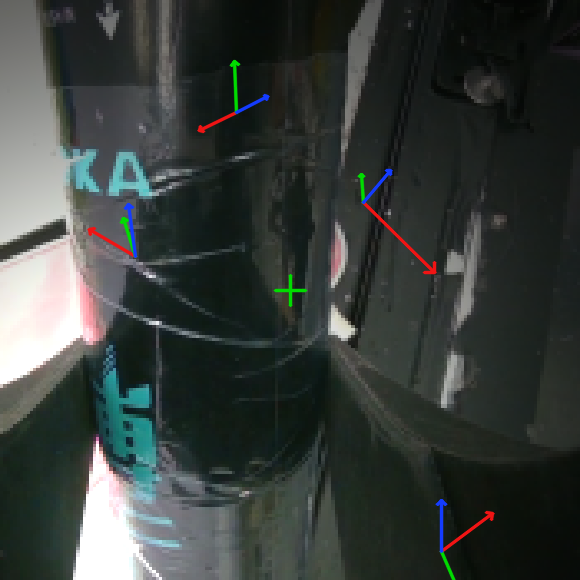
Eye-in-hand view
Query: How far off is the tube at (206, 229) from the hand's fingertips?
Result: 6.3 cm
